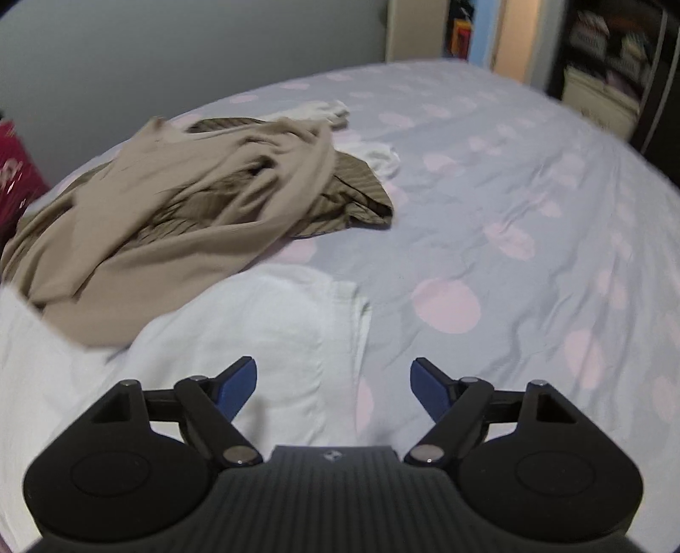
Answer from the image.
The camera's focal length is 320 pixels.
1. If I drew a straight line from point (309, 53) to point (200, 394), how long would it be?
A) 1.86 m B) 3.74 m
A
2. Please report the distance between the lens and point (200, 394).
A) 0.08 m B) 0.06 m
A
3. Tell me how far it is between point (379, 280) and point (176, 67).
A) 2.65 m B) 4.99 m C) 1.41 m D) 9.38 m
C
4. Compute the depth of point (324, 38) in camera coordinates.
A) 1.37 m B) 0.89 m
A
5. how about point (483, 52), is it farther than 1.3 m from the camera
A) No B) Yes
B
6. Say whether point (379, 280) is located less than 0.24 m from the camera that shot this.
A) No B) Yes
A
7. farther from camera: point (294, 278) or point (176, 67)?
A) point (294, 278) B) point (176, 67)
B
